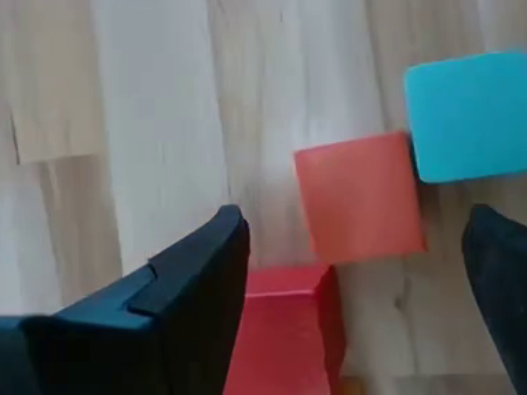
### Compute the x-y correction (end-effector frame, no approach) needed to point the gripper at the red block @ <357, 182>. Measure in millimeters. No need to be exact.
1 millimetre to the right, 7 millimetres up

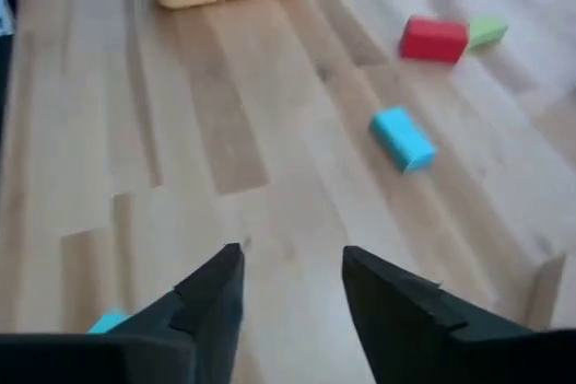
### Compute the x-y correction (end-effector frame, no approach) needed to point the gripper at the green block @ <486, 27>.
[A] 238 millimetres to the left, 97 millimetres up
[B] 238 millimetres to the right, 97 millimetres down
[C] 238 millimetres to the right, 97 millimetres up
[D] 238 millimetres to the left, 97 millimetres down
C

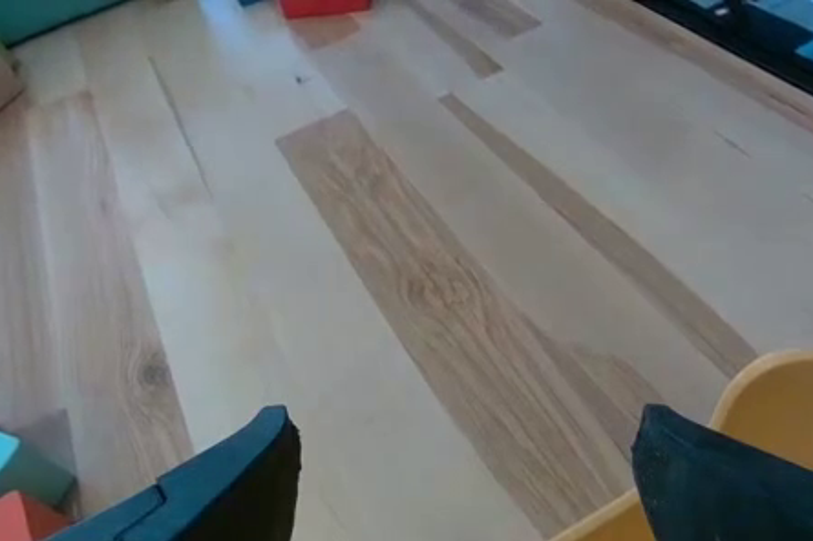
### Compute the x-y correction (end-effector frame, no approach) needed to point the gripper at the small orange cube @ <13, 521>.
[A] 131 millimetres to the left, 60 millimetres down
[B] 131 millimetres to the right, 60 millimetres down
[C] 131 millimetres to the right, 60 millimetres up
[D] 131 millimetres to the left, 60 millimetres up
A

